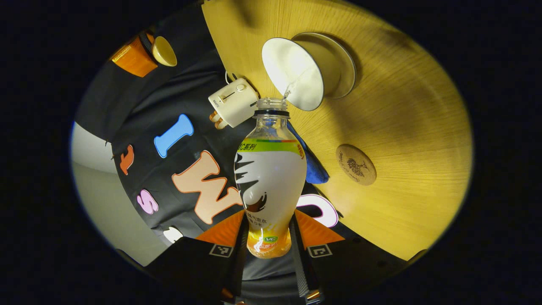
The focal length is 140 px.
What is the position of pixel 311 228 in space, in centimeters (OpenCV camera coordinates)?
(3.5, 7.2, 9.7)

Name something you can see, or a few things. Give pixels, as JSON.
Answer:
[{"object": "white toaster", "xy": [233, 103]}, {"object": "cork coaster", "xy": [355, 164]}, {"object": "wooden table", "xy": [414, 127]}, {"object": "water bottle", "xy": [270, 177]}, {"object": "blue cloth", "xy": [315, 170]}, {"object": "teacup", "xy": [296, 72]}]

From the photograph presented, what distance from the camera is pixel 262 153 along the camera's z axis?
90 millimetres

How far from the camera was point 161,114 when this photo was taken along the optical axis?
0.573 meters

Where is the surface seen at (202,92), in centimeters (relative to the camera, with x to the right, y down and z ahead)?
(-37.6, -39.2, 60.6)

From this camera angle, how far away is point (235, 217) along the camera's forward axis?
0.387 ft

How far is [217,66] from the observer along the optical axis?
0.590m

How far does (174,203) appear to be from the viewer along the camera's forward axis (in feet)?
2.046

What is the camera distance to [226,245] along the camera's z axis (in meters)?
0.073

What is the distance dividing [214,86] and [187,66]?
29.0 centimetres

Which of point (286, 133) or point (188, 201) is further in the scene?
point (188, 201)

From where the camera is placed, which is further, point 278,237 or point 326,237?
point 278,237

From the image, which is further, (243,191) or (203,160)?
(203,160)

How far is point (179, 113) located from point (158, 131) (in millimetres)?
190

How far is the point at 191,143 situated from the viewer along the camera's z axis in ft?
2.043

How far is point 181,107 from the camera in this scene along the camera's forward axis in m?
0.596

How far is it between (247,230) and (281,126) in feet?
0.361

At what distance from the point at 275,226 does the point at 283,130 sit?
93 mm
